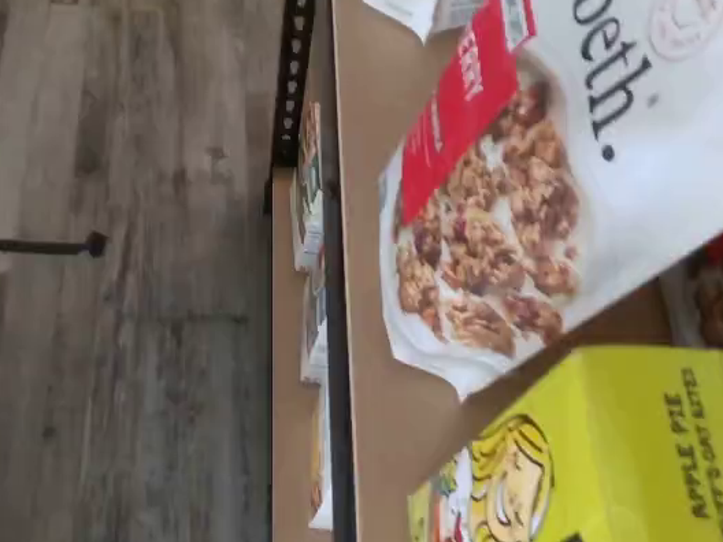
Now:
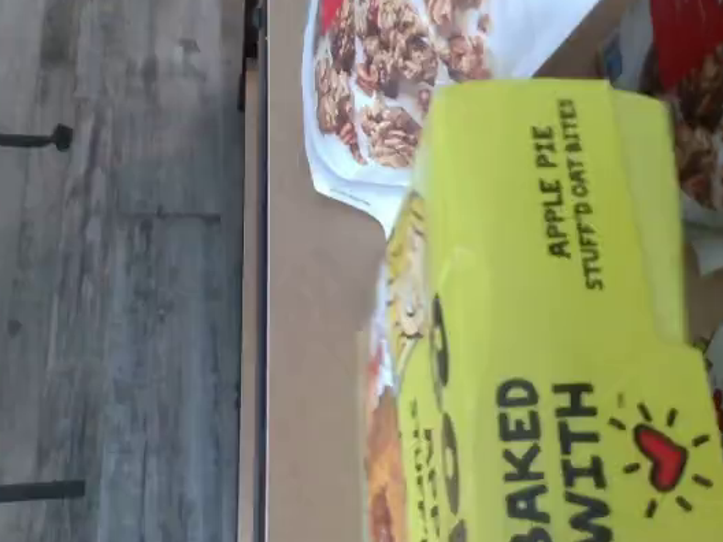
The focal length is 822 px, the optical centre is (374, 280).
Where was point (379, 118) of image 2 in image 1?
[464, 309]
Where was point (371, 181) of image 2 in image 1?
[450, 356]
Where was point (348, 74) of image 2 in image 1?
[433, 268]
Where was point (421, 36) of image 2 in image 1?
[509, 252]
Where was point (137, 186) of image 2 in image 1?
[168, 290]
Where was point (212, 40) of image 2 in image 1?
[238, 147]
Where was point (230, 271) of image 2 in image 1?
[258, 372]
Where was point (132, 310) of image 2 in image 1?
[163, 412]
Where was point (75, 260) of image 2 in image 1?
[108, 364]
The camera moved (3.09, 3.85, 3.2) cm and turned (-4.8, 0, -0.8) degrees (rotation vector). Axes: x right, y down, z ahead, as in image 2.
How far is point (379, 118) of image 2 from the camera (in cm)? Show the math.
Match in image 1: (464, 309)
Lens distortion: small
Without the rotation = (464, 309) rotated by (4.8, 0, 0.8) degrees = (464, 241)
Parallax in y = 241 - 118 = 123 px
Pixels from centre = 241 - 280 = -39 px
Depth = (focal length · move down - pixels from centre · move ahead) / parallax = (822 · 3.85 - (-39) · 3.2) / 123 = (3164.7 - (-124.8)) / 123 = 3289.5 / 123 = 26.7 cm
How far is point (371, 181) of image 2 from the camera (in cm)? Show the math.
Match in image 1: (450, 356)
Lens distortion: small
Without the rotation = (450, 356) rotated by (4.8, 0, 0.8) degrees = (449, 288)
Parallax in y = 288 - 181 = 107 px
Pixels from centre = 288 - 280 = 8 px
Depth = (focal length · move down - pixels from centre · move ahead) / parallax = (822 · 3.85 - 8 · 3.2) / 107 = (3164.7 - 25.6) / 107 = 3139.1 / 107 = 29.3 cm
